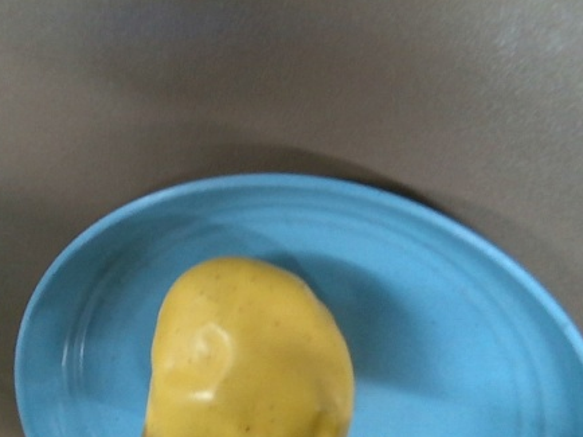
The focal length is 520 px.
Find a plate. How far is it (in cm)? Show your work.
Position in the image: (478, 382)
Edge pixels: (23, 425), (576, 327)
Apparent span = √((576 − 23)² + (425 − 327)²) = 562 px
Physical span ≈ 19.1 cm
Depth = focal length × physical span / apparent span = 520 × 19.1 / 562 = 17.7 cm
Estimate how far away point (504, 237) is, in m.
0.151
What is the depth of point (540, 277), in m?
0.153
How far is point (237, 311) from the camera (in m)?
0.136
